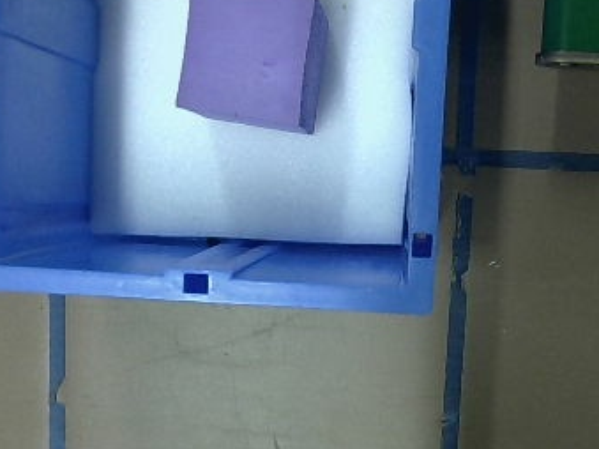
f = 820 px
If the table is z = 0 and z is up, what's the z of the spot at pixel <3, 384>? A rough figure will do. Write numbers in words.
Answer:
zero millimetres
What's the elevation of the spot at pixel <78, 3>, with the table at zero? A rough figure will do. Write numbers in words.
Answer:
fifty-nine millimetres
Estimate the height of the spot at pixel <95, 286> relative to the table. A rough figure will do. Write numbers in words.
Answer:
one hundred thirty-eight millimetres
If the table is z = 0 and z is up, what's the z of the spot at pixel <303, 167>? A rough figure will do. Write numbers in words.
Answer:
thirty-five millimetres
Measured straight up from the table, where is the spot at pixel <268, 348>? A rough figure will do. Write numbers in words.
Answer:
zero millimetres
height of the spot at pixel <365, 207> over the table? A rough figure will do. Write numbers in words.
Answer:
thirty-five millimetres
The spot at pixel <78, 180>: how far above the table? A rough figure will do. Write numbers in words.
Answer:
fifty millimetres
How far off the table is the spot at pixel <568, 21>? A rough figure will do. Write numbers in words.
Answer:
sixty-nine millimetres
